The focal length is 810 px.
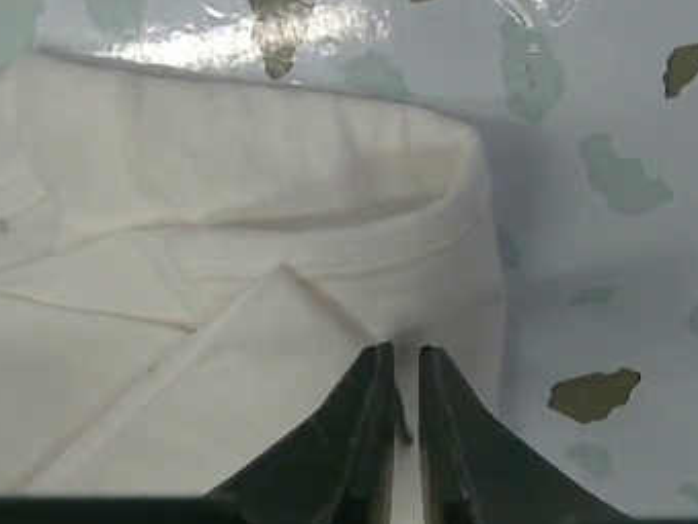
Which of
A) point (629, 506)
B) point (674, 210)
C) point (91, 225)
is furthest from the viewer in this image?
point (91, 225)

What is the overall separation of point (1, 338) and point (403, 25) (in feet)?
0.407

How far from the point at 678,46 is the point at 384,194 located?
6.0 cm

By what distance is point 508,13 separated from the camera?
0.147 metres

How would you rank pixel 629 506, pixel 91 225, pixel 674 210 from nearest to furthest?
pixel 629 506
pixel 674 210
pixel 91 225

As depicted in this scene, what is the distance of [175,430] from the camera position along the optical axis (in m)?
0.192

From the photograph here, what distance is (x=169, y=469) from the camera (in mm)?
198

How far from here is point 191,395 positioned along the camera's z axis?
0.186 m

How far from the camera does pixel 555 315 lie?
162 millimetres

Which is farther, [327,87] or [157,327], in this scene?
[157,327]

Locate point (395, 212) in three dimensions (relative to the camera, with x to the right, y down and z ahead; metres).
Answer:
(0.009, -0.010, 0.159)

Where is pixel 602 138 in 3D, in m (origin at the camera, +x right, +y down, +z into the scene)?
(0.048, -0.023, 0.148)

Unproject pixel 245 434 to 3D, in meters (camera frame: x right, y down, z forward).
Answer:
(-0.023, 0.039, 0.186)

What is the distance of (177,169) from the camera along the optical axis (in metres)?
0.171

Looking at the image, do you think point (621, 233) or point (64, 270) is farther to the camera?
point (64, 270)

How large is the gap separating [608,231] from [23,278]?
0.134 meters

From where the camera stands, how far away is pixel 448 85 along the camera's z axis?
0.509ft

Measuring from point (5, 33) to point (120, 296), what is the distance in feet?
0.209

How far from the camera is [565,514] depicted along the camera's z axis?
0.074 meters

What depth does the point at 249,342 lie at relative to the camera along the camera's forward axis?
6.90 inches

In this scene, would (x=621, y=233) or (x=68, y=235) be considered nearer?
(x=621, y=233)

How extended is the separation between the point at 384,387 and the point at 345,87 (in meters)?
0.061

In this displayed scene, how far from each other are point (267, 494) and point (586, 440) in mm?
105
